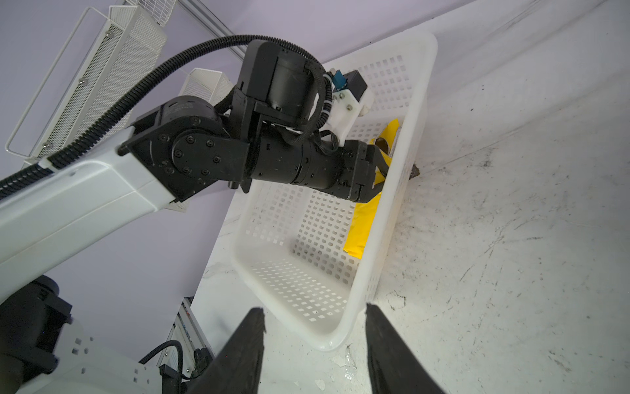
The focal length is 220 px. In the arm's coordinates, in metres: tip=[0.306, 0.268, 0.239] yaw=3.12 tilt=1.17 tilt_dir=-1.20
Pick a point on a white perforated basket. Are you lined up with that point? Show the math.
White perforated basket: at (313, 285)
Where the gripper would land if lowered vertically: (448, 327)
Error right in the image ≈ -0.163 m
Error up in the image ≈ 0.055 m
Image right, in the arm's axes = (cos(yaw), sin(yaw)) = (cos(3.12), sin(3.12)) = (-1.000, 0.022)
Image up, in the arm's axes = (-sin(yaw), cos(yaw)) = (-0.022, -1.000)
Move = error right × image right + error up × image up = -0.163 × (-1.000, 0.022) + 0.055 × (-0.022, -1.000) = (0.162, -0.059) m
Target = tip + move = (0.306, 0.268) + (0.162, -0.059) = (0.468, 0.209) m
Length of the move = √(0.162² + (-0.059)²) = 0.172 m
Lined up (within 0.02 m)? 0.172 ≥ 0.02, so no
